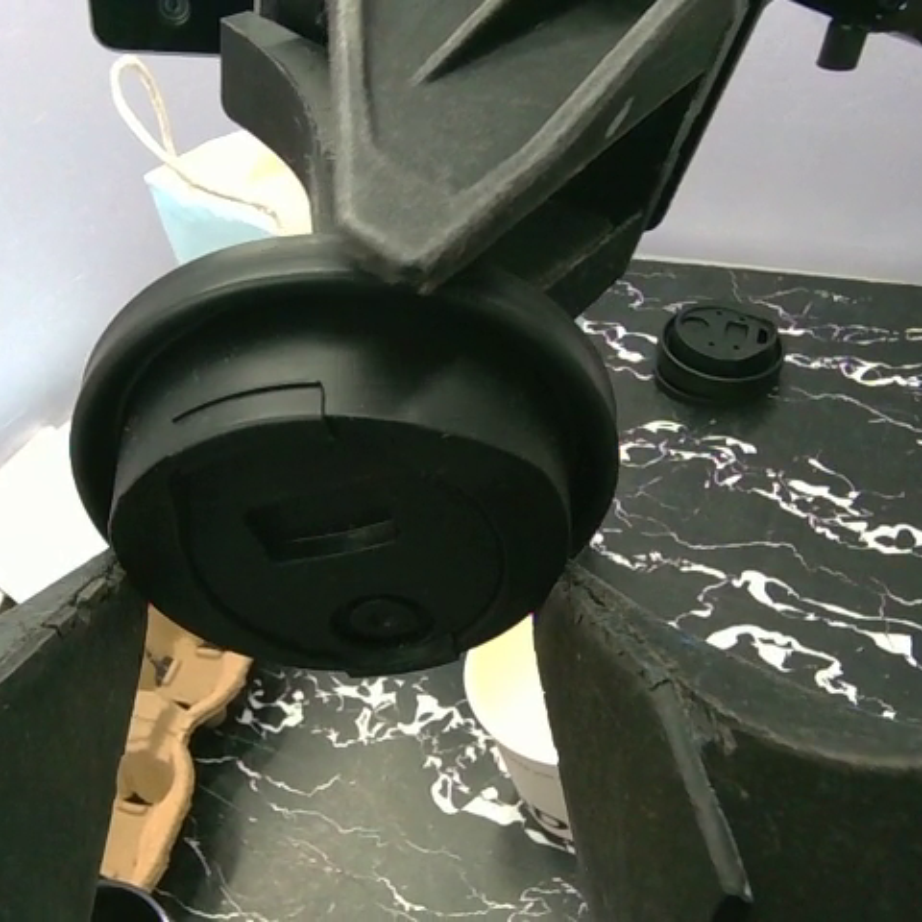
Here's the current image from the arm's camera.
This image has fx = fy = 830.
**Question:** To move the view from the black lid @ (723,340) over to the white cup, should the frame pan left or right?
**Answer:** left

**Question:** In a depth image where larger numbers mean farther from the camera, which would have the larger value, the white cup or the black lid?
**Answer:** the black lid

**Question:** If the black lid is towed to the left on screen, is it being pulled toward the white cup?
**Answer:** yes

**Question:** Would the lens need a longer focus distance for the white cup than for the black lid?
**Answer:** no

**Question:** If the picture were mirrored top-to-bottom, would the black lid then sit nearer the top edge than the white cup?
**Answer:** no

